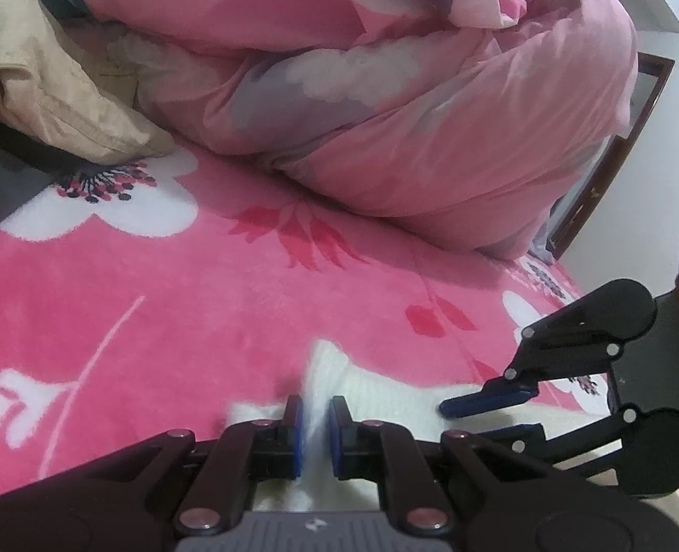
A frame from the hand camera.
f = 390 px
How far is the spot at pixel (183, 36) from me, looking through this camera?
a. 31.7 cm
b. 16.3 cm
a. 31.7 cm
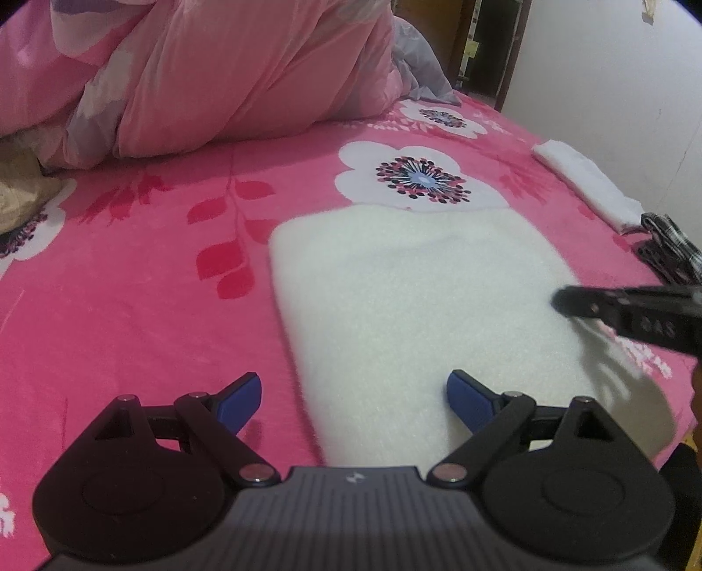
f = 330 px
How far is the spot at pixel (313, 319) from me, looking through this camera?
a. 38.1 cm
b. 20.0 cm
b. 20.0 cm
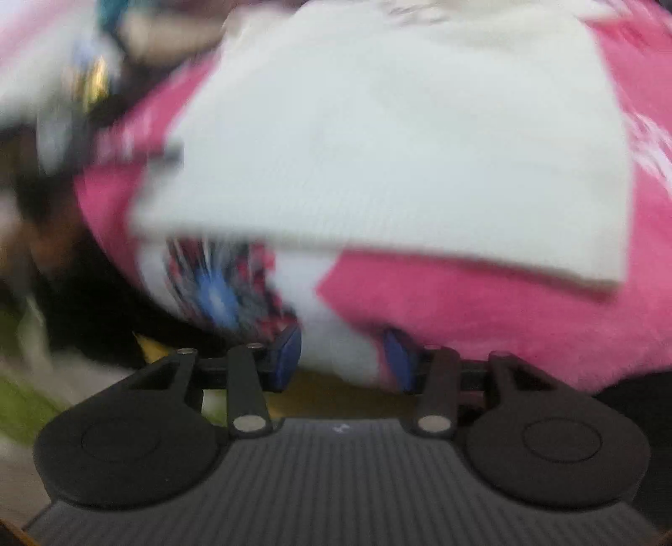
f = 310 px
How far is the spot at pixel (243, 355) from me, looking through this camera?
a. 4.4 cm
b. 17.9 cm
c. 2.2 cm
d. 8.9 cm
d. 8.9 cm
